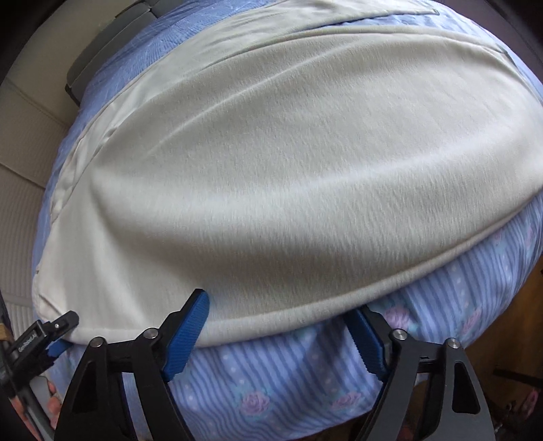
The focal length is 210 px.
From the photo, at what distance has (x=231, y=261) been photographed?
105 millimetres

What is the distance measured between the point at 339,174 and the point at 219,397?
157mm

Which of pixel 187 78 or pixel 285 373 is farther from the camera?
pixel 187 78

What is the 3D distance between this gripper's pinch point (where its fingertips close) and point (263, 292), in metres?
0.030

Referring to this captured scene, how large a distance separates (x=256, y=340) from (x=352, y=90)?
6.68 inches

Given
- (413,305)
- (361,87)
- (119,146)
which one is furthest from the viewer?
(119,146)

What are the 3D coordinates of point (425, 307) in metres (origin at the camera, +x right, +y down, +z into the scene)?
(0.082, 0.042, 0.087)

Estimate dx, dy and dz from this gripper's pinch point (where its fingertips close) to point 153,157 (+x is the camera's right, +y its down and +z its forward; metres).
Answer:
(-0.100, -0.097, 0.014)

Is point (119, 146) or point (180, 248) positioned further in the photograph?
point (119, 146)

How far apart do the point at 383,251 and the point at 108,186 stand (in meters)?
0.228

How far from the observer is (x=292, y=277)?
96 mm

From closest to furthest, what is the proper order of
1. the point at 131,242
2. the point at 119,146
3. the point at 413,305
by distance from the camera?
1. the point at 413,305
2. the point at 131,242
3. the point at 119,146

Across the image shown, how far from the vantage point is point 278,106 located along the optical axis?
122mm

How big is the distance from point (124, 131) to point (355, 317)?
24.7 cm

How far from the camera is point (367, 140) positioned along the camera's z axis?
10.3cm

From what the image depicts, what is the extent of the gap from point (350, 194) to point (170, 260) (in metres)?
0.110

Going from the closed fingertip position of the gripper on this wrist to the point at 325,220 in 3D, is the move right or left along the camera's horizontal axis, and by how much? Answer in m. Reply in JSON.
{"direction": "right", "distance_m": 0.022}

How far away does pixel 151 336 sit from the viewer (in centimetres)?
6.7

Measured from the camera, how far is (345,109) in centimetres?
11.1

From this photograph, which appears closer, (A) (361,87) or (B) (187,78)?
(A) (361,87)

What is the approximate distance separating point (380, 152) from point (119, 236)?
197mm

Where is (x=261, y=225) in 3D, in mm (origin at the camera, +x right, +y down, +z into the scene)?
(-6, -3, 101)

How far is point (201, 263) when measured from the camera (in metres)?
0.111

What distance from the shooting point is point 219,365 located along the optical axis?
0.353 feet

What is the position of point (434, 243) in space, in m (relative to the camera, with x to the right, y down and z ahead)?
(0.079, 0.006, 0.081)

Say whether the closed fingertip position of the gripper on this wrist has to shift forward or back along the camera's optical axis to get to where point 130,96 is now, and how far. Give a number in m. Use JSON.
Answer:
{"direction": "forward", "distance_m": 0.087}

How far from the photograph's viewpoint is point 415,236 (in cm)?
8.3
